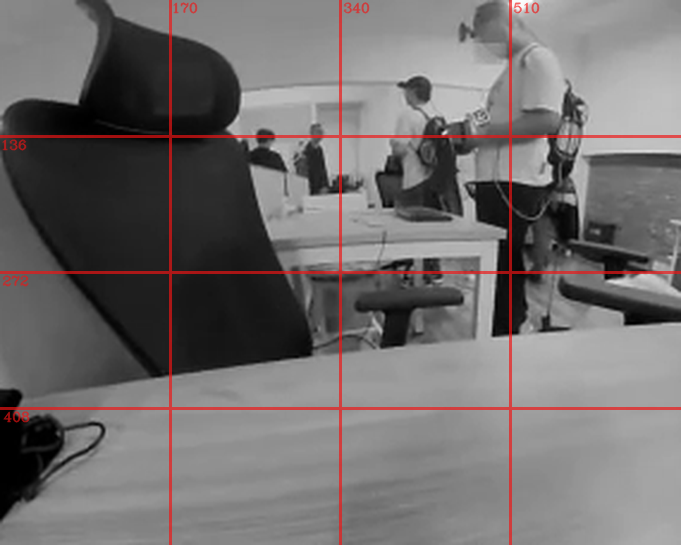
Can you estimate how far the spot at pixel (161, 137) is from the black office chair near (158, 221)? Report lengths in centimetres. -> 14.1 cm
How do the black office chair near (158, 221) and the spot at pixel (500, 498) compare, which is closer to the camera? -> the spot at pixel (500, 498)
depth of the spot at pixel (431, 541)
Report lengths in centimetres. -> 10.1 cm
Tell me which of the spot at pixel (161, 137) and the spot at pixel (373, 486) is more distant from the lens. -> the spot at pixel (161, 137)
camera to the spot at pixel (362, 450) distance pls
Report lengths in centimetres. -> 15.8 cm
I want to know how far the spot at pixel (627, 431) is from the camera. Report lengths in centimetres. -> 13.5 cm
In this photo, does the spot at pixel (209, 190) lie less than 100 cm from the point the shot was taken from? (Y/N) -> Y
